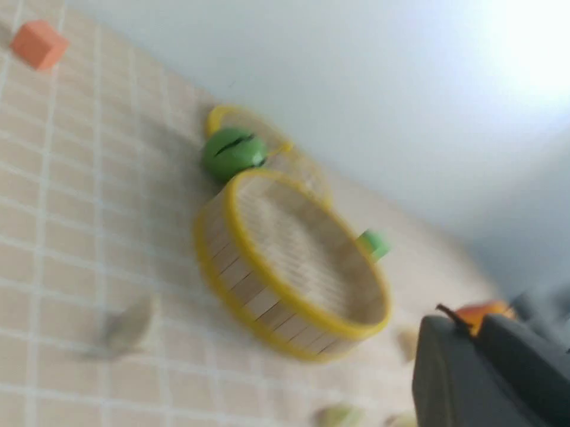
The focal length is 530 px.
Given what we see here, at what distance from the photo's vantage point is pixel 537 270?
127.8 centimetres

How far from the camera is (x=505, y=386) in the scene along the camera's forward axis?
93 mm

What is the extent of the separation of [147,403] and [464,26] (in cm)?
74.3

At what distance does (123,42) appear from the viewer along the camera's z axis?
0.699 metres

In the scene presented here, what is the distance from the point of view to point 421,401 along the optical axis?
11.5 centimetres

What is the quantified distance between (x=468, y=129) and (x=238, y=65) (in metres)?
0.451

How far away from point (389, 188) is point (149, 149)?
0.585m

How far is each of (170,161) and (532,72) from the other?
0.675m

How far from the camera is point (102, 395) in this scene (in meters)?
0.325

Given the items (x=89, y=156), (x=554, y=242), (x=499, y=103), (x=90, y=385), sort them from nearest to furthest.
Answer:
(x=90, y=385) < (x=89, y=156) < (x=499, y=103) < (x=554, y=242)

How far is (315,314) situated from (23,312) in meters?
0.225

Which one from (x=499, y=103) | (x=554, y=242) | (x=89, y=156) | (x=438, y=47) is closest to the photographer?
(x=89, y=156)

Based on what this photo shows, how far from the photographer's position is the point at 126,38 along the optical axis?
0.725m

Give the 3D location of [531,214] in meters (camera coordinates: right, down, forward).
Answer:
(0.531, 0.002, 1.195)

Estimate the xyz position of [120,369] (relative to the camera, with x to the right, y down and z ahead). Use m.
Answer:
(-0.108, 0.103, 0.348)

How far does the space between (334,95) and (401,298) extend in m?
0.338

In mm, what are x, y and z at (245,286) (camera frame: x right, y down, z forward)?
(-34, 62, 455)

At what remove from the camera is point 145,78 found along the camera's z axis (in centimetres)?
67.6

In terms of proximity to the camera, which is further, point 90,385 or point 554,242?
point 554,242

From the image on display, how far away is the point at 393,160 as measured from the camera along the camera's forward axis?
998mm

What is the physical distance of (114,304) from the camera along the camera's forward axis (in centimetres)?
38.4

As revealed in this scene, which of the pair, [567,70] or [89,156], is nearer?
[89,156]

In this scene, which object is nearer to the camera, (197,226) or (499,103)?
(197,226)
